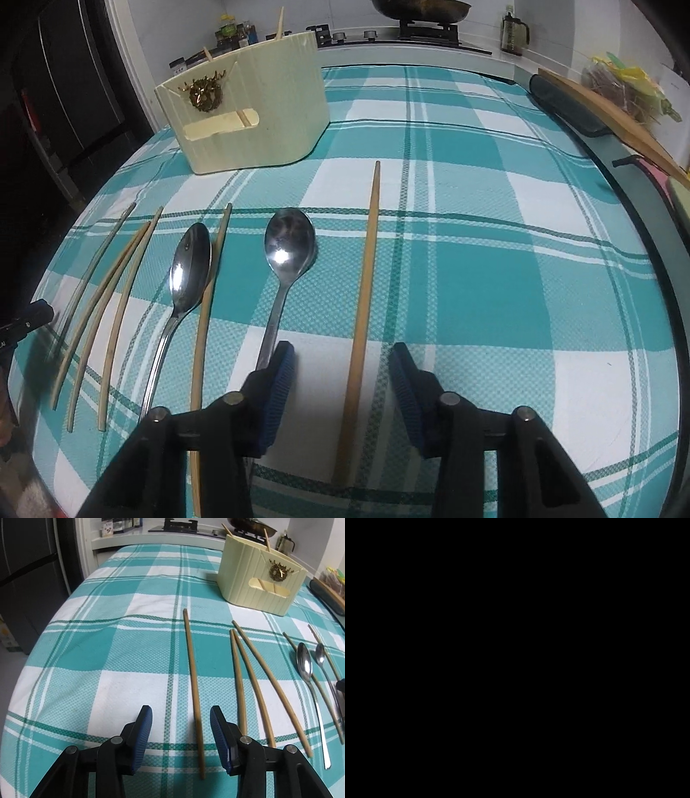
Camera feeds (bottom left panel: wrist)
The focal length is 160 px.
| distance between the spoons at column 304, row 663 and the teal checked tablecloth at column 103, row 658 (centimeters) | 28 |
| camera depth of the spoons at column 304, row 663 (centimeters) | 18 |
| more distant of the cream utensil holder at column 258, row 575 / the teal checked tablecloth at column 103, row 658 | cream utensil holder |
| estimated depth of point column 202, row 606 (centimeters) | 26 |
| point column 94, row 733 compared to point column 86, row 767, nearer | point column 86, row 767 |
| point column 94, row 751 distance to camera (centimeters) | 7 |
